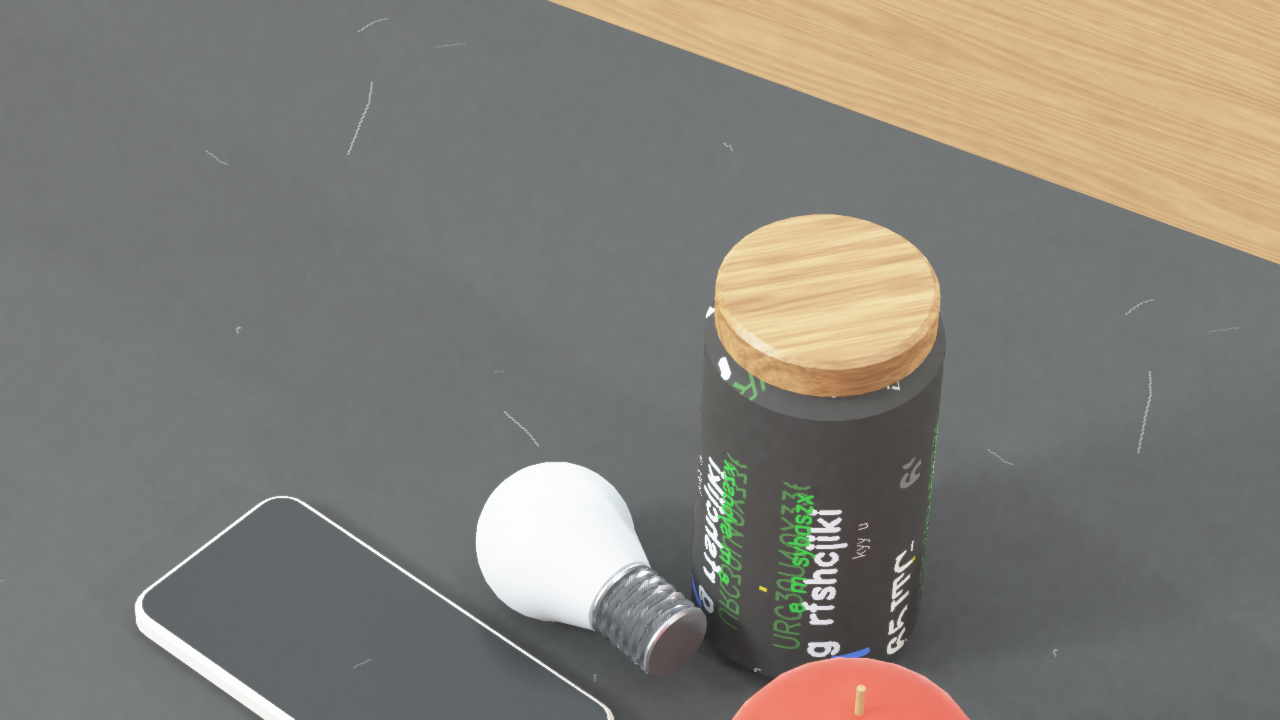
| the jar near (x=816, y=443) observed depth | 1.37 m. |
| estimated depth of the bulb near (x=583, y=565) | 1.43 m. |
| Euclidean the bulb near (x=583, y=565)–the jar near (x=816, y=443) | 0.10 m. |
